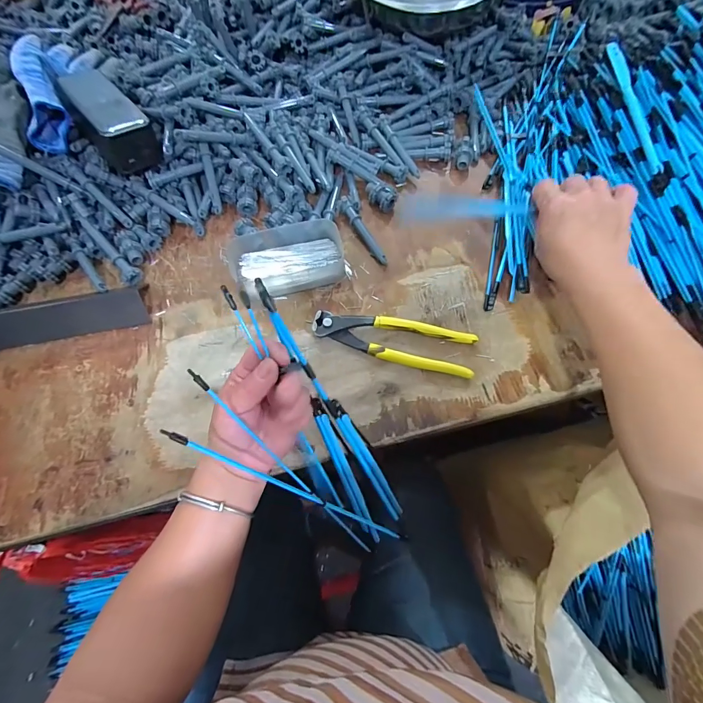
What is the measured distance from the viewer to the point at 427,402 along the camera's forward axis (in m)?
0.362

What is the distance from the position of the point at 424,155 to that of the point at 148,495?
490mm

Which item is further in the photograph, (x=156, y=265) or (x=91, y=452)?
(x=156, y=265)

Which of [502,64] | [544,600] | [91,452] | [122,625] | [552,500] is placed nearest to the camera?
[122,625]

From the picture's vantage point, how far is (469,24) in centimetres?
51.4

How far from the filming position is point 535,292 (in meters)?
0.411

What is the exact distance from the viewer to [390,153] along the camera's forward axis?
1.549ft

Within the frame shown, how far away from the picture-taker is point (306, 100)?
49.5 centimetres

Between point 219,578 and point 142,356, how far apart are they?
226 millimetres

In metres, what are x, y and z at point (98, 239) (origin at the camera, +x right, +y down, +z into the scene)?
(-0.280, -0.124, 0.414)

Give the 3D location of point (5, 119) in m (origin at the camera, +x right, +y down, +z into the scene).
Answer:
(-0.383, -0.257, 0.413)

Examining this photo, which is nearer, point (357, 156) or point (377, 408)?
point (377, 408)

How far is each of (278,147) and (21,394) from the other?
0.380 meters

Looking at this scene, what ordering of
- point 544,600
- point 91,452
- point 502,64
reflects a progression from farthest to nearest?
1. point 502,64
2. point 91,452
3. point 544,600

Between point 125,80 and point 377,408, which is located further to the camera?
point 125,80

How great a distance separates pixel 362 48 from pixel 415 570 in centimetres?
68.4

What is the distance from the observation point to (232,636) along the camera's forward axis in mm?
408

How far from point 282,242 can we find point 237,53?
0.309 metres

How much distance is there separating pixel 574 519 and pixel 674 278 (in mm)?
264

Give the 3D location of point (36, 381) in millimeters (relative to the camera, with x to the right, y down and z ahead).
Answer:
(-320, 30, 379)

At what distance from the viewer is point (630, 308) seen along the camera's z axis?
0.275 meters

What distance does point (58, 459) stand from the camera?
34.7 cm

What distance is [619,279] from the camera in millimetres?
294
